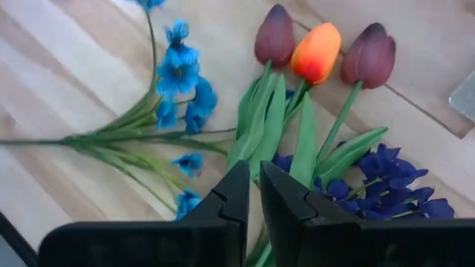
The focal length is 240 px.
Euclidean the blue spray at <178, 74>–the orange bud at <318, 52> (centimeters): 11.1
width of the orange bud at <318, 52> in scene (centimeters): 4.4
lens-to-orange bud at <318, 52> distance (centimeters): 18.1
